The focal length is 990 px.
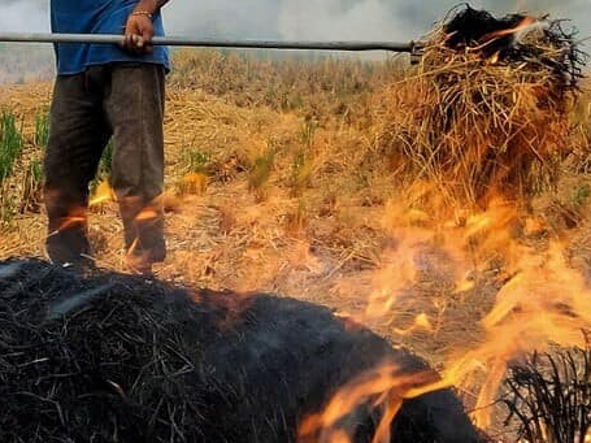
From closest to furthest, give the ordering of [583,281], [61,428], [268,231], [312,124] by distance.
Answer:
[61,428] → [583,281] → [268,231] → [312,124]

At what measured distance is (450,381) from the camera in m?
2.73

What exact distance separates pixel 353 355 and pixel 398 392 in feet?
0.54

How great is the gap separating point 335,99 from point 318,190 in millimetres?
3639

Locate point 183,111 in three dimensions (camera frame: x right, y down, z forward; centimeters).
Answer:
(-102, -103, 939)

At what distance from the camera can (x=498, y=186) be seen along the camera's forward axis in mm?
3584

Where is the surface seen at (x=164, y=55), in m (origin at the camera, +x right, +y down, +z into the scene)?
(-0.52, -0.67, 4.06)

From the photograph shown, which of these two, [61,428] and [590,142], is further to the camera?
[590,142]

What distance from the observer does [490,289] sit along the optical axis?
5032 mm

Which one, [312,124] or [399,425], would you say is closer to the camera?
[399,425]

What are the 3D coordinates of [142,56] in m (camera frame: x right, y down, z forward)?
(-0.58, -0.64, 3.89)

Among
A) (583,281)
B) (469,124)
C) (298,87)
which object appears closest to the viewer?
(469,124)

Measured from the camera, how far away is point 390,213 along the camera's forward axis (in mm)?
4075

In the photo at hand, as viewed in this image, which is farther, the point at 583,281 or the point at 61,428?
the point at 583,281

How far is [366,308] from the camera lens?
14.3 ft

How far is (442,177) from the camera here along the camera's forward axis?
3550 millimetres

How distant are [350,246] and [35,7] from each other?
20791mm

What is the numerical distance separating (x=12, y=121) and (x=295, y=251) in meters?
1.97

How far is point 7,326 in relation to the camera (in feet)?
7.82

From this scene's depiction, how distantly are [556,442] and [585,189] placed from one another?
4.19m

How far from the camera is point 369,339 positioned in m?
2.72

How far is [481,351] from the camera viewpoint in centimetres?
327

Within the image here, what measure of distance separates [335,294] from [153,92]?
1484 millimetres
